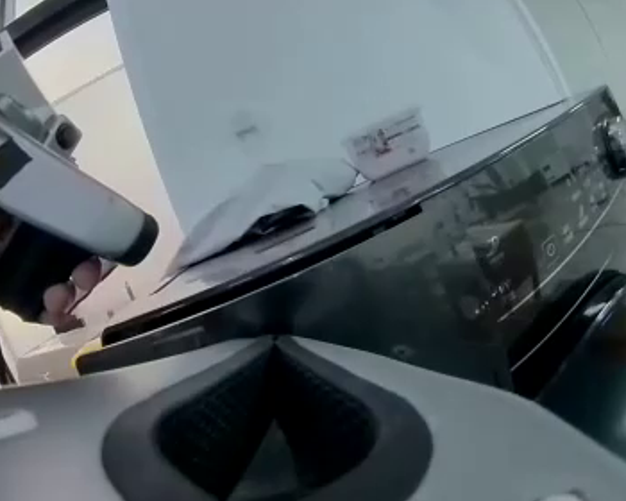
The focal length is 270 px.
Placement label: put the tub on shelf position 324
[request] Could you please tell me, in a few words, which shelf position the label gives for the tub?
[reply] Shelf position 324
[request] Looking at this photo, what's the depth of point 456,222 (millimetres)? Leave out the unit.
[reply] 130
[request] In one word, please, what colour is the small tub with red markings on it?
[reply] White
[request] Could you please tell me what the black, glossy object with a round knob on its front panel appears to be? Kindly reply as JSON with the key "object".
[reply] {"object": "kitchen appliance"}
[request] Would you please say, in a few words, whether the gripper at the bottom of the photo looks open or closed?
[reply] Closed at the tips
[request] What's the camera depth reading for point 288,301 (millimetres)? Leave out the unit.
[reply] 120
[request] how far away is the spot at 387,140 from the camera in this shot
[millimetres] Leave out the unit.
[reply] 427
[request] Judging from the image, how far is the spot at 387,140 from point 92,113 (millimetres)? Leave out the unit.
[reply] 1575
